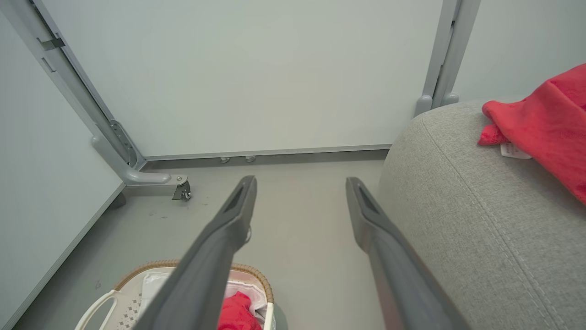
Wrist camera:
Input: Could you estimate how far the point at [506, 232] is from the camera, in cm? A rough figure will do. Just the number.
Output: 19
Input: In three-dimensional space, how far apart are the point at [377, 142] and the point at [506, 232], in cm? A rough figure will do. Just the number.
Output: 53
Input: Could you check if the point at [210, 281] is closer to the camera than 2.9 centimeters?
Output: No
